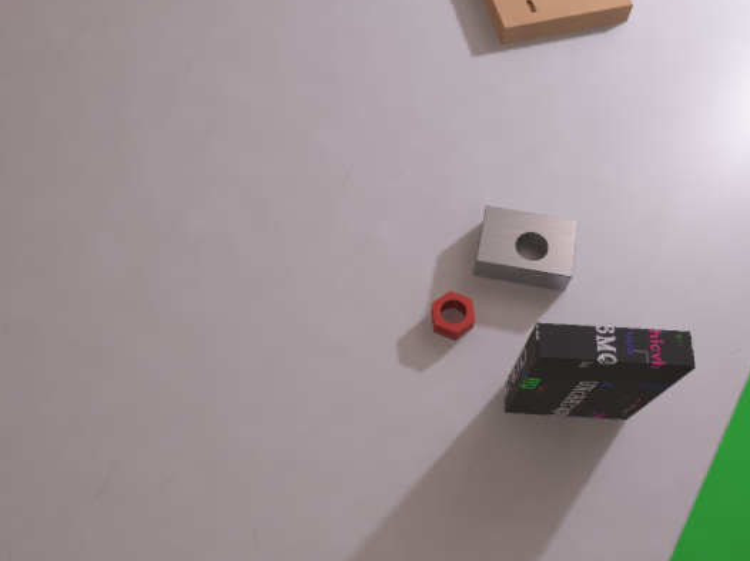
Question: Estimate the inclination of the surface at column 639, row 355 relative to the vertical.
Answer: 89 degrees.

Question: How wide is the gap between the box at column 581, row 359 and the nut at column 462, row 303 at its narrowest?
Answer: 4.1 centimeters.

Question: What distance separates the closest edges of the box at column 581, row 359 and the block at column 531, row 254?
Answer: 6.7 centimeters.

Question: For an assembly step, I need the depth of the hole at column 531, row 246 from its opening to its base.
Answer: 1.4 centimeters.

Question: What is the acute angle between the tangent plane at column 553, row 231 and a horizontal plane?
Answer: 0 degrees.

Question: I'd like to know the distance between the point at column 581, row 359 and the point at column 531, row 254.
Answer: 14.1 centimeters.

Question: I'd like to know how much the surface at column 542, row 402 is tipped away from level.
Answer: 90 degrees.

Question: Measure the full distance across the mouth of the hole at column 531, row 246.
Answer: 2.2 centimeters.

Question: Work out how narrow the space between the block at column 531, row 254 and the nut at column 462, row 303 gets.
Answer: 2.3 centimeters.

